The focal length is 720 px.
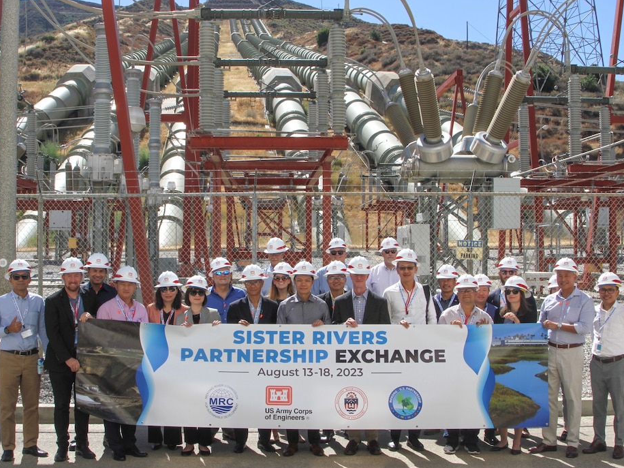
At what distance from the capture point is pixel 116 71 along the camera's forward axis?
32.5 feet

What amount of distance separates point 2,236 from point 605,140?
50.1 feet

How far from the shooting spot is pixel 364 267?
6.38 metres

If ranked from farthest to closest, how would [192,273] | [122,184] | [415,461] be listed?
[192,273], [122,184], [415,461]

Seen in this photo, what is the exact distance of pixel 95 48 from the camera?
38.2ft

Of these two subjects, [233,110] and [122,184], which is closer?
[122,184]

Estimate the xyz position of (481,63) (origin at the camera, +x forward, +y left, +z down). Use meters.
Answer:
(69.22, -16.32, -16.43)

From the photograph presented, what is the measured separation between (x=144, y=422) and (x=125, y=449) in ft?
0.93

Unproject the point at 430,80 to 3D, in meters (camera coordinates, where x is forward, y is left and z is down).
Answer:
(12.55, -2.08, -2.68)

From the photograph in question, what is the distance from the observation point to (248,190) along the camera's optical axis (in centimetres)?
2080

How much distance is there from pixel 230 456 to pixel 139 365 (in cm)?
114

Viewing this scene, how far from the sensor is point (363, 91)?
48.5 metres

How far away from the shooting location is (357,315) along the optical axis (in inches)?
256

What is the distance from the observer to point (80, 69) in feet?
151

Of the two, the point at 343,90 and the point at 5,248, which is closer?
the point at 5,248

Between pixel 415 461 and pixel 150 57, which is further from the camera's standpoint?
pixel 150 57

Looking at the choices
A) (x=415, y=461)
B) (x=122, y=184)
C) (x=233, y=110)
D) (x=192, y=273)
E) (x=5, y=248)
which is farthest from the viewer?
(x=233, y=110)

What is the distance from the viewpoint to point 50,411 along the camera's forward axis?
292 inches

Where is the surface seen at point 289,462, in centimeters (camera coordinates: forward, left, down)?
(613, 19, 195)

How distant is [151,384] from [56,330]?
946mm

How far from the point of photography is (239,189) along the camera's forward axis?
2203 centimetres

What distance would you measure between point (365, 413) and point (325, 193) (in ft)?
9.16

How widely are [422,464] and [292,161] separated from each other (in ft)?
35.8
